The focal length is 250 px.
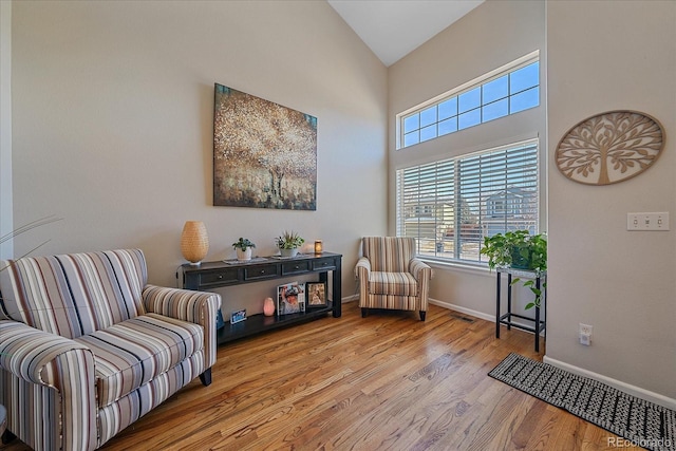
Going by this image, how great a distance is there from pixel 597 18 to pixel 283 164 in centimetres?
271

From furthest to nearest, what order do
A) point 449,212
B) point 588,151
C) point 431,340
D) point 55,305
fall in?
point 449,212 > point 431,340 > point 588,151 > point 55,305

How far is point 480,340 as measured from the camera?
91.4 inches

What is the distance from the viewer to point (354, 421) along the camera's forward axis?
1.39 m

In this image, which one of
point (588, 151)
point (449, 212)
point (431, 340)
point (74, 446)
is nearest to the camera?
point (74, 446)

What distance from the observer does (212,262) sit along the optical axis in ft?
7.78

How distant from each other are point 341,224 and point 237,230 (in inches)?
53.1

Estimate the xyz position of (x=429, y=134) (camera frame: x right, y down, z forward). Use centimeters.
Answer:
(127, -126, 348)

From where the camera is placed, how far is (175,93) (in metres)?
2.24

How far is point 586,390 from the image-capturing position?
5.34 feet

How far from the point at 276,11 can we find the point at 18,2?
2038 mm

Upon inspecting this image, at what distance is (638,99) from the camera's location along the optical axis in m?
1.56

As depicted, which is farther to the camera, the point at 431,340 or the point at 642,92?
the point at 431,340

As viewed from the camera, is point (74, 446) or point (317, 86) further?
point (317, 86)

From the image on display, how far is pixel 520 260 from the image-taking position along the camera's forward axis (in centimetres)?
224

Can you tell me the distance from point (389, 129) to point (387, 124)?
9 centimetres

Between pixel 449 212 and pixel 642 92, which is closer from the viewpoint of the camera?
pixel 642 92

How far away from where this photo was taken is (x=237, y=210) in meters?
2.57

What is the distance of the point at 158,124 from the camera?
2.16m

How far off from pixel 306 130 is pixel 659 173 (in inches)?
112

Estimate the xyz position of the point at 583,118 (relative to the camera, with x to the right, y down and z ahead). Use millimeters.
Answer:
(1720, -747, 1756)

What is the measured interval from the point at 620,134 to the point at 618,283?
97 centimetres

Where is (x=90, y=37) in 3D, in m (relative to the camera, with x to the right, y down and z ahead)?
(-1.87, -1.42, 1.89)
